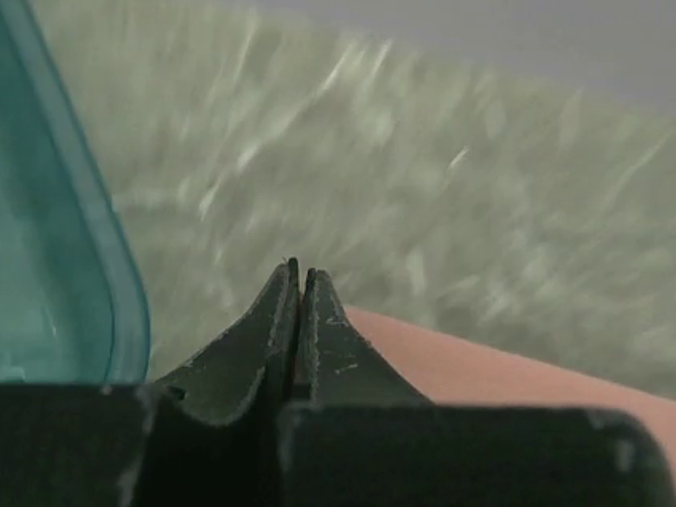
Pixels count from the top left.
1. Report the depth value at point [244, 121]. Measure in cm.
40.0cm.
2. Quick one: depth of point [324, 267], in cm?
It's roughly 38.8cm from the lens.
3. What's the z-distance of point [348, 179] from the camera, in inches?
Its depth is about 16.3in.
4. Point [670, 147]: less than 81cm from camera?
Yes.
